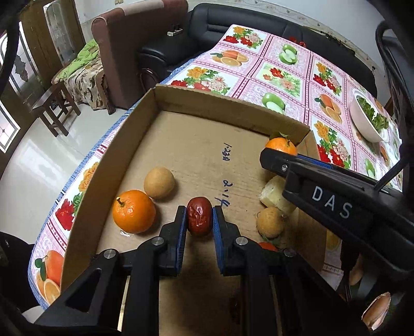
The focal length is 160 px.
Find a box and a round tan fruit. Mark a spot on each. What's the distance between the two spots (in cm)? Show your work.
Box: at (124, 144), depth ≈ 14.7 cm
Round tan fruit: at (158, 182), depth ≈ 12.9 cm
Difference in the image plane ≈ 5.5 cm
Depth difference = 14.7 - 12.9 = 1.8 cm
Total distance = √(difference in the image plane² + depth difference²) = √(5.5² + 1.8²) = 5.8 cm
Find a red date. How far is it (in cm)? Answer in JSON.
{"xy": [199, 215], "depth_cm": 11.2}
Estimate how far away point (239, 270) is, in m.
0.065
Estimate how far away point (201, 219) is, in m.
0.111
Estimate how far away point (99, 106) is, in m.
1.295
